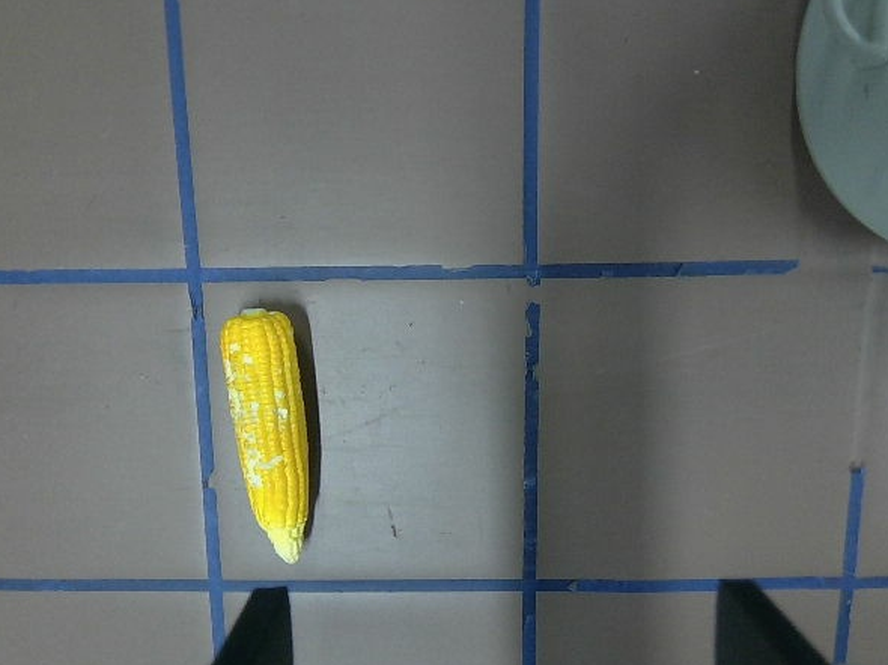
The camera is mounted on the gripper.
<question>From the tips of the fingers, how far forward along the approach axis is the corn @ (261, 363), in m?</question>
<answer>The corn @ (261, 363): 0.299 meters.</answer>
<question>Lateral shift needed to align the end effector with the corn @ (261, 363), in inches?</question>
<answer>I'd say 5.3 inches to the left.</answer>
